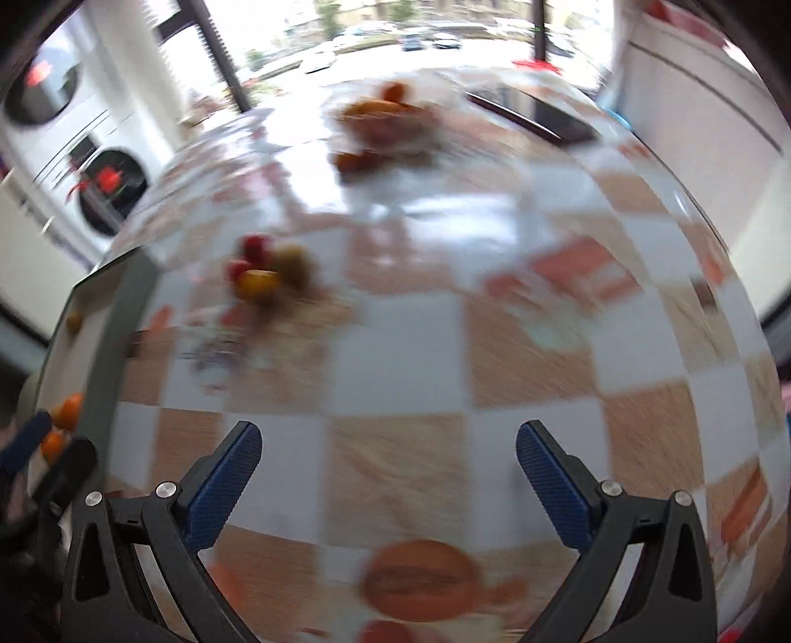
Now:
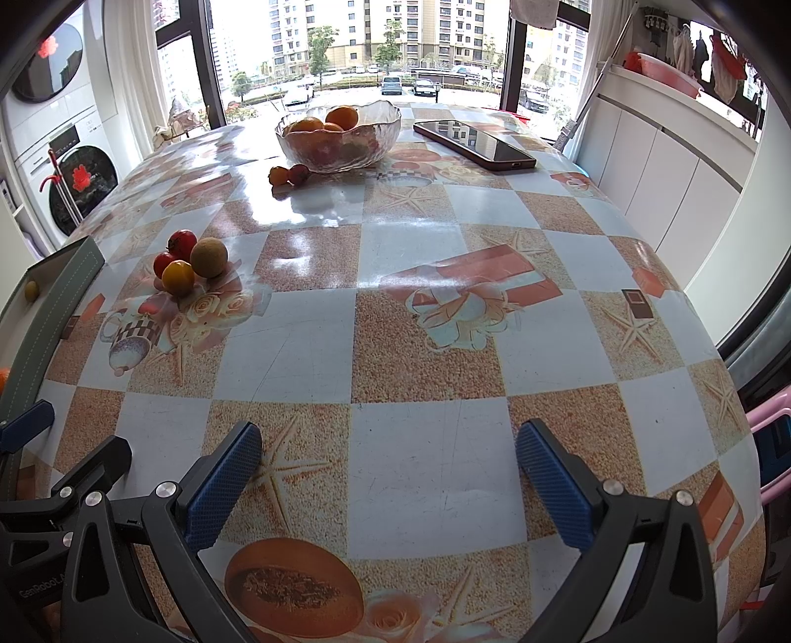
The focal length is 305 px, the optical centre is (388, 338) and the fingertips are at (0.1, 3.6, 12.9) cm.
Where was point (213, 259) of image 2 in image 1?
[296, 263]
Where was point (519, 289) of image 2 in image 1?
[603, 282]
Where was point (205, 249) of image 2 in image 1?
[286, 254]
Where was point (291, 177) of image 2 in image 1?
[356, 163]
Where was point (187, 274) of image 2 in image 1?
[275, 284]
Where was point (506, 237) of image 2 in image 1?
[585, 224]
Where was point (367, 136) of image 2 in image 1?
[427, 113]
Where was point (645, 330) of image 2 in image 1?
[710, 321]
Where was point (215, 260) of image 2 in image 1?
[297, 264]
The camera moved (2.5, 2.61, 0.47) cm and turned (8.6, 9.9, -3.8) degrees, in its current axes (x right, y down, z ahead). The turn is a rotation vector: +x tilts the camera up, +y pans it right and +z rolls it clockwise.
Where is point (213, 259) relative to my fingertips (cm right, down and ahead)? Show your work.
Same point in image 1: (296, 263)
Lens distortion: too large to triangulate
Depth by eye: about 15.9 cm
Right of the camera: about -10.6 cm
Down from the camera: about -4.8 cm
Offset = (right, down, depth) - fingertips = (-10.6, -4.8, 15.9) - (0.1, 3.6, 12.9) = (-10.7, -8.4, 3.0) cm
Would closing now pinch that exact spot? no
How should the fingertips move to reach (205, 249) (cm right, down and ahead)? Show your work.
Same point in image 1: (286, 254)
Lens distortion: too large to triangulate
Depth by eye: about 15.6 cm
Right of the camera: about -11.1 cm
Down from the camera: about -5.4 cm
Offset = (right, down, depth) - fingertips = (-11.1, -5.4, 15.6) - (0.1, 3.6, 12.9) = (-11.2, -9.0, 2.7) cm
Would closing now pinch that exact spot? no
